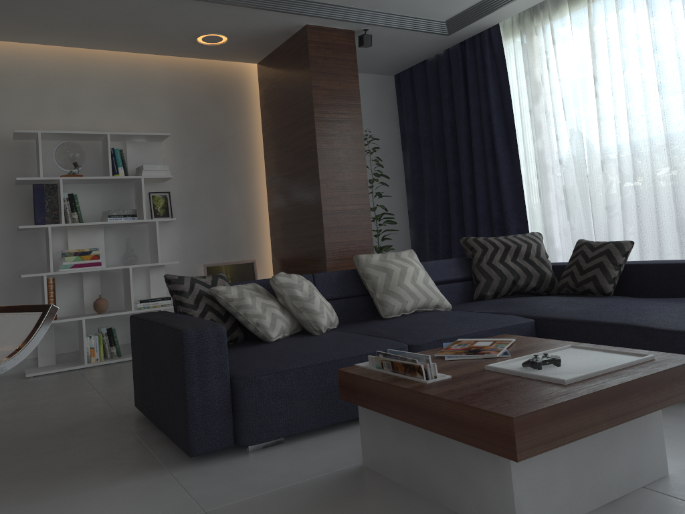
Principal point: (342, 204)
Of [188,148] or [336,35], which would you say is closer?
[336,35]

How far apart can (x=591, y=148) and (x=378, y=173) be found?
2304 millimetres

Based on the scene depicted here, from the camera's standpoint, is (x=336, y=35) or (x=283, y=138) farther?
(x=283, y=138)

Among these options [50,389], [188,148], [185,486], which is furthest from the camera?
[188,148]

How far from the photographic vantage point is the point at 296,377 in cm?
235

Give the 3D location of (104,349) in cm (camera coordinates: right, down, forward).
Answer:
(-186, 114, 462)

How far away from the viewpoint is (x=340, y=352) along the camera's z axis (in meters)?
2.53

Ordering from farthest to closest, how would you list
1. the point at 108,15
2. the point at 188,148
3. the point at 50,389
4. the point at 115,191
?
1. the point at 188,148
2. the point at 115,191
3. the point at 108,15
4. the point at 50,389

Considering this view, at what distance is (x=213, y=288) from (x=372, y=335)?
82 centimetres

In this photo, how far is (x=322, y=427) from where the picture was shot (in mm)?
2500

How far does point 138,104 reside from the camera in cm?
516

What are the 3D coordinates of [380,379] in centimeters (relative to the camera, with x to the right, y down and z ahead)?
(12, 54, 181)

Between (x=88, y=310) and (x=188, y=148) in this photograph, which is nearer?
(x=88, y=310)

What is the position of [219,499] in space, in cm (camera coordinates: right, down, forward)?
(-39, 93, 186)

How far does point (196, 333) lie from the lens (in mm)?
2224

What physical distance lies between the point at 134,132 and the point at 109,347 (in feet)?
5.95

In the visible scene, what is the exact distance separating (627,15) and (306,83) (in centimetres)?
242

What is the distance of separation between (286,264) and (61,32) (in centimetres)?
258

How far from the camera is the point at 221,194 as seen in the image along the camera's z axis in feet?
17.9

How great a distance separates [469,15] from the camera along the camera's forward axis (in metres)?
4.87

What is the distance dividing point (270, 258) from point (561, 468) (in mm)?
4299

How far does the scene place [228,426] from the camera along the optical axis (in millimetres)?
2246

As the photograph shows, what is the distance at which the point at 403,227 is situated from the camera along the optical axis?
6324mm
